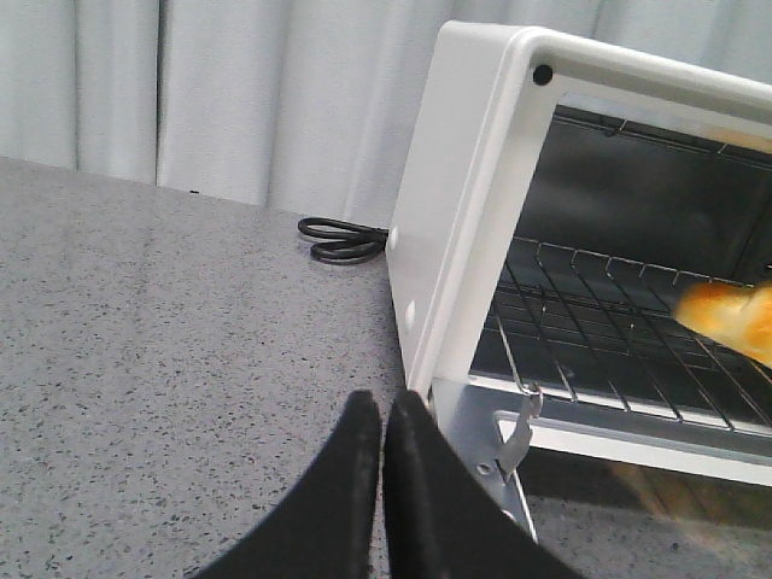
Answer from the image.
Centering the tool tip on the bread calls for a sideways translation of 0.17 m right.
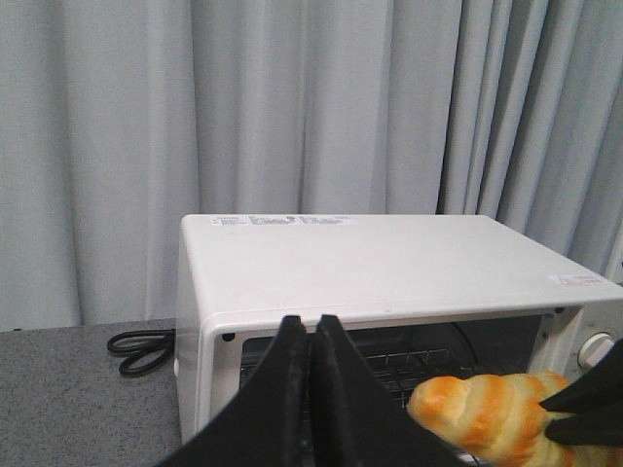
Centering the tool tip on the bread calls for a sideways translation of 0.10 m right.
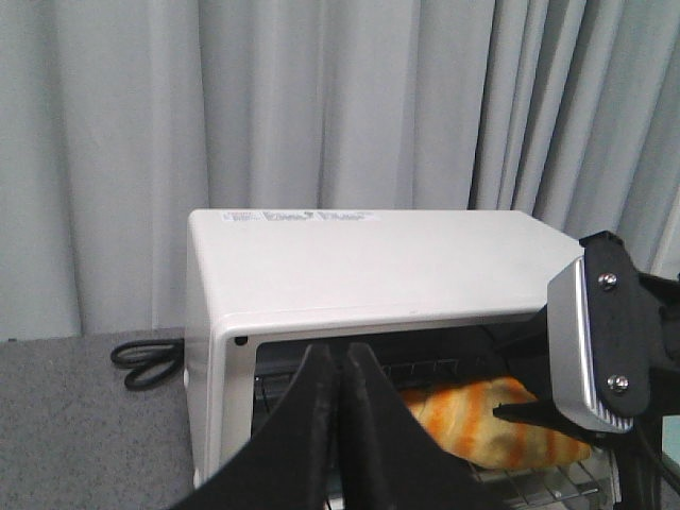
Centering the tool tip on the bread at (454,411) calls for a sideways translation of 0.08 m right.
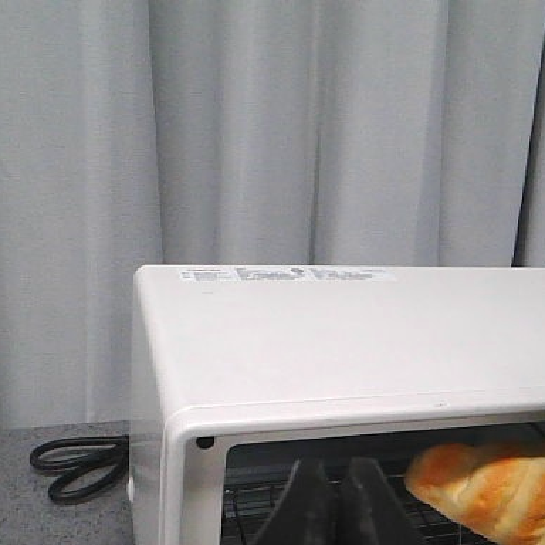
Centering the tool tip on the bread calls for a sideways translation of 0.08 m right.
